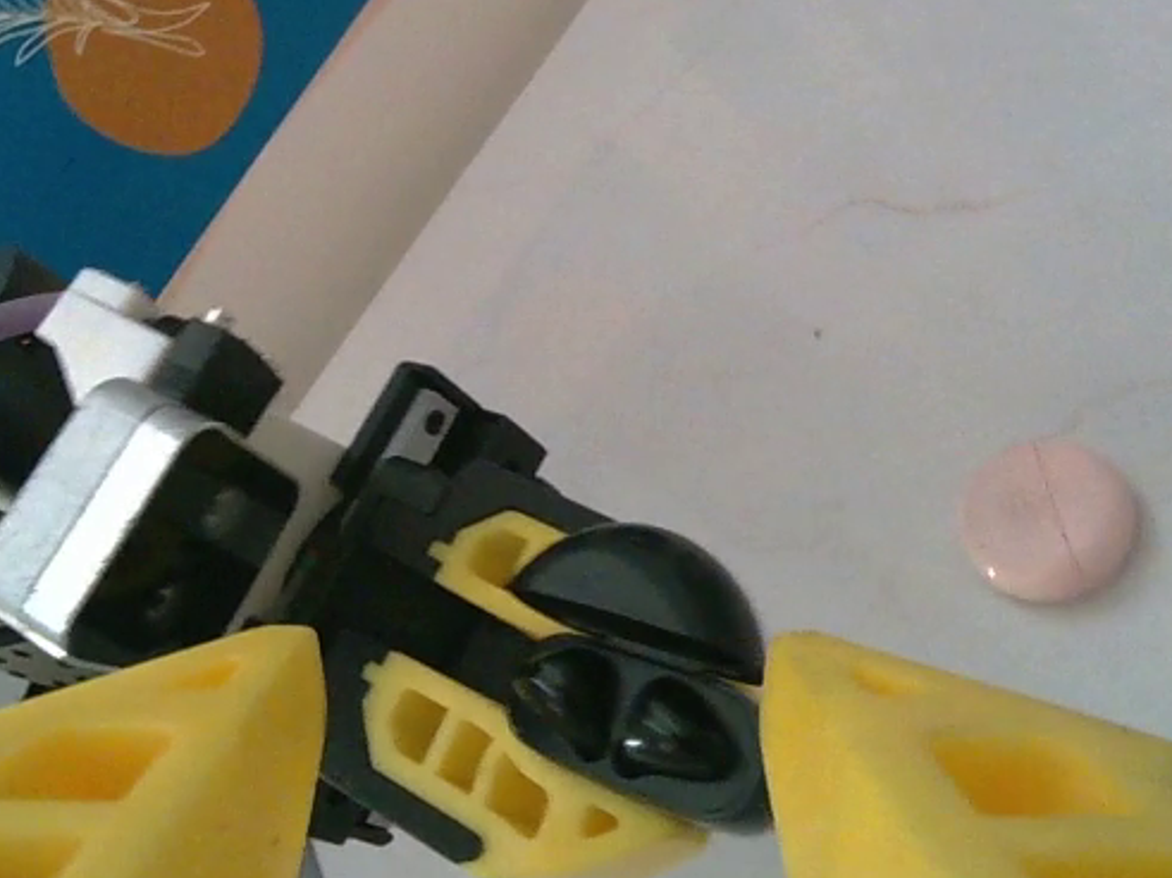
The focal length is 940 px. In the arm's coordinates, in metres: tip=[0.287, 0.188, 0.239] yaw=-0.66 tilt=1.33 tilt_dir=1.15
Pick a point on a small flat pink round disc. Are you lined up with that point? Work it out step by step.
Small flat pink round disc: at (1051, 518)
Spot straight below the gripper: below the picture
Offset right in the picture ≈ 0.012 m
Offset up in the picture ≈ 0.112 m
Picture right, in the arm's axes = (cos(yaw), sin(yaw)) = (cos(-0.66), sin(-0.66)) = (0.790, -0.613)
Picture up, in the arm's axes = (-sin(yaw), cos(yaw)) = (0.613, 0.790)
Move = offset right × picture right + offset up × picture up = 0.012 × (0.790, -0.613) + 0.112 × (0.613, 0.790) = (0.078, 0.081) m
Goal = tip + move = (0.287, 0.188) + (0.078, 0.081) = (0.365, 0.269) m
Length of the move = √(0.078² + 0.081²) = 0.112 m
Lined up (within 0.02 m)? 0.112 ≥ 0.02, so no
